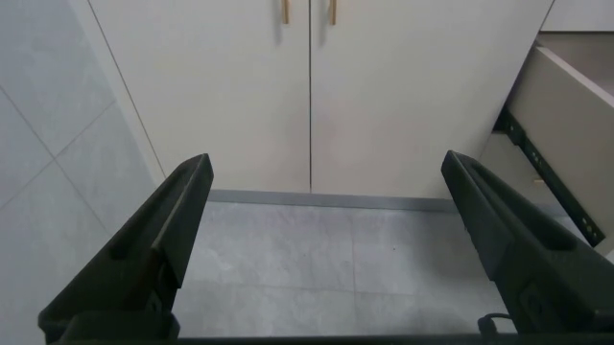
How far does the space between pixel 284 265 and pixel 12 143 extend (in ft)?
2.04

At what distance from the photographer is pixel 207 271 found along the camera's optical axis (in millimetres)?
835

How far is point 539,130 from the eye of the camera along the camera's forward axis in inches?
22.00

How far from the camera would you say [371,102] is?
26.33 inches

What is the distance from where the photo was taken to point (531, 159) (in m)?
0.58

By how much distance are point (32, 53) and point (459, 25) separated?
733 millimetres

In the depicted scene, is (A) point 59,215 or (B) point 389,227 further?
(B) point 389,227

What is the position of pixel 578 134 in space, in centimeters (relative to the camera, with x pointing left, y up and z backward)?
(-42.4, 6.2, -46.9)

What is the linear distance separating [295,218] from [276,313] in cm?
30.8

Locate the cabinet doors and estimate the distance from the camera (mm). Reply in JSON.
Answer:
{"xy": [303, 96], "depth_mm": 673}

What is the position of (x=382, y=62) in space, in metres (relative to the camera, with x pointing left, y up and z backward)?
(-0.151, 0.220, -0.605)

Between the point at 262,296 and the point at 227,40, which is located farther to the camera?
the point at 262,296

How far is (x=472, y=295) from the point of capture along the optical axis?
76.8 cm

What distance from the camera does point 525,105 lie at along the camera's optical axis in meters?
0.60

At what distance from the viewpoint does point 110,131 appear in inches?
27.53

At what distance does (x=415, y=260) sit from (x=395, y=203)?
0.19 metres

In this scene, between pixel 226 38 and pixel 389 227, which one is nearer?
pixel 226 38

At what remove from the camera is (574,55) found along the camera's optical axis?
22.50 inches
